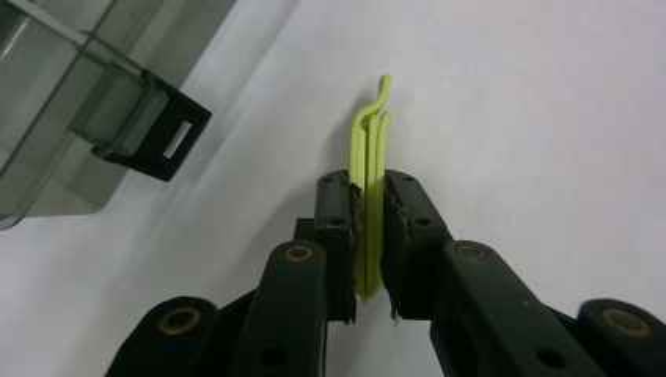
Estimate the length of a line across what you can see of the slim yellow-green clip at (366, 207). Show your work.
True span: about 5.1 cm
Edges: (361, 296), (372, 104)
Apparent span = sqrt((372 - 361)^2 + (296 - 104)^2) = 192 px
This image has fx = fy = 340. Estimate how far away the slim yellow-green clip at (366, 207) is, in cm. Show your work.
Distance = focal length * true span / apparent span = 340 * 5.1 / 192 = 9.0 cm
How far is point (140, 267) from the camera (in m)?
0.116
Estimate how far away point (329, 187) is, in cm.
8.9
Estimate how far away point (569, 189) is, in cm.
11.5
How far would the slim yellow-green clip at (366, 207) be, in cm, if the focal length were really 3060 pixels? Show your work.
Distance = focal length * true span / apparent span = 3060 * 5.1 / 192 = 81.3 cm
